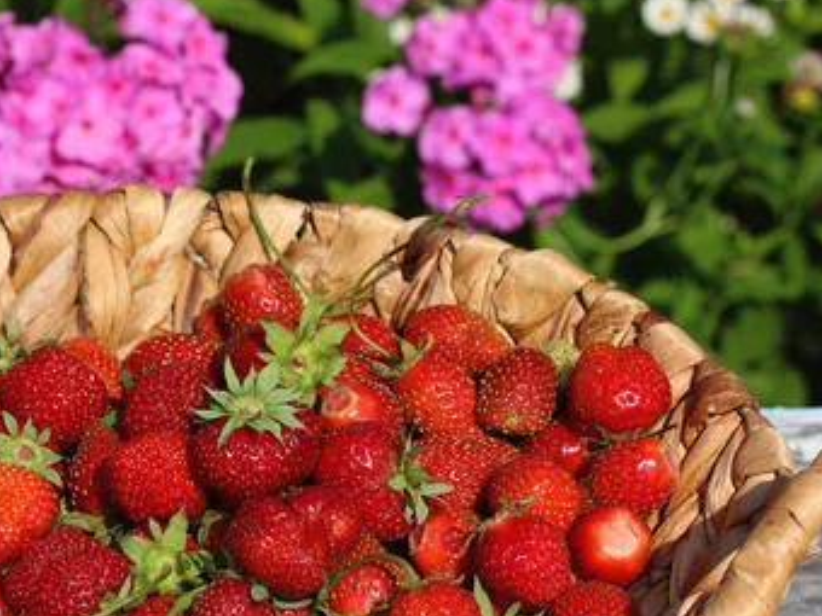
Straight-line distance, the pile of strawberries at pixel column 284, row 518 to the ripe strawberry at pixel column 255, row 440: 3 cm.
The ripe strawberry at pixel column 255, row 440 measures 4 cm across.
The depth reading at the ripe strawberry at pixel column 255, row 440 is 79 cm.
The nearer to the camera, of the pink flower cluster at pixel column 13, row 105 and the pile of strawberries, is the pile of strawberries.
